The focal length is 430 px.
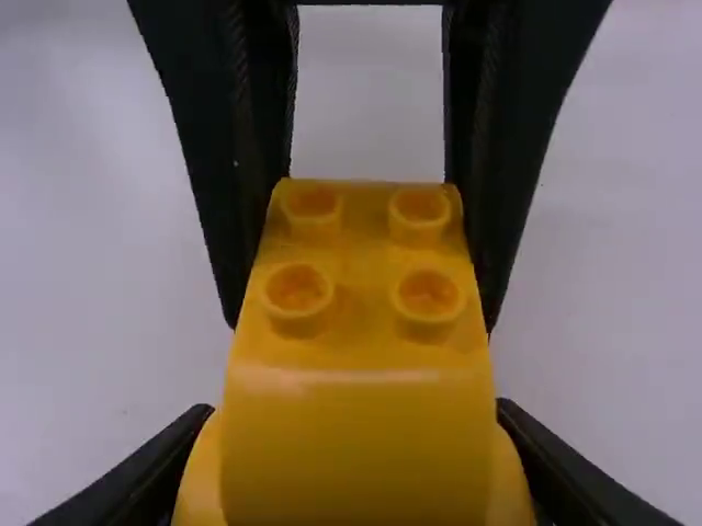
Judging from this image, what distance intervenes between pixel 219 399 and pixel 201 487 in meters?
0.044

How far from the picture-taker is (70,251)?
145 millimetres

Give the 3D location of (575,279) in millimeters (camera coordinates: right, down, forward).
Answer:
(72, 4, 139)

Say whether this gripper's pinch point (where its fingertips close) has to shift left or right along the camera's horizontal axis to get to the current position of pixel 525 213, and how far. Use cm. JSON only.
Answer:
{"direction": "right", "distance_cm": 2.5}

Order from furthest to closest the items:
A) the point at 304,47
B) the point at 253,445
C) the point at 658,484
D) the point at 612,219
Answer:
the point at 304,47
the point at 612,219
the point at 658,484
the point at 253,445

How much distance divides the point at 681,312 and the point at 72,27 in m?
0.352

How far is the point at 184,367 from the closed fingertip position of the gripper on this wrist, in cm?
5.2

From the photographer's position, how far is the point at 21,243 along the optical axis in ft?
0.482

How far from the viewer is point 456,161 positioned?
0.088 metres

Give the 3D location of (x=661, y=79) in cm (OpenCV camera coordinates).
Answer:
(17.0, -10.4, 23.4)

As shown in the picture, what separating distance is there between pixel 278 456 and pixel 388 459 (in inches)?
0.55

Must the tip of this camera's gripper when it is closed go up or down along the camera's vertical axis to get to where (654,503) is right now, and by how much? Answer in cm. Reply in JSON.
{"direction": "down", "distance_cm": 1.8}

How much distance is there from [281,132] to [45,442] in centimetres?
9.4

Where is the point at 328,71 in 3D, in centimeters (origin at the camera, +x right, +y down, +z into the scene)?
(-1.3, -10.7, 23.4)

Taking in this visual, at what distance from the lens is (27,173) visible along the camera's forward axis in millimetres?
172

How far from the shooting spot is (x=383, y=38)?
10.37 inches

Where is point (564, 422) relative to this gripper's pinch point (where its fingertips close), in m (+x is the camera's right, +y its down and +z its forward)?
(0.053, 0.004, 0.013)

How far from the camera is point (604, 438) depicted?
0.346 ft

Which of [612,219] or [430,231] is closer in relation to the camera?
[430,231]

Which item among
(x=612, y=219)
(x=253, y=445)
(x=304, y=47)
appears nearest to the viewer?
(x=253, y=445)

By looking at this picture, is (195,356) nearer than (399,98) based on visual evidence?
Yes

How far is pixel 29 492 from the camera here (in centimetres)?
9.6

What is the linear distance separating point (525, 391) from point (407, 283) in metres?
0.071

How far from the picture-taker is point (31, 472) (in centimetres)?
9.9

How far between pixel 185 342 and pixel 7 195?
0.106 meters

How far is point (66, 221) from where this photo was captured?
0.505 ft

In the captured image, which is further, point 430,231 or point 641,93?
point 641,93
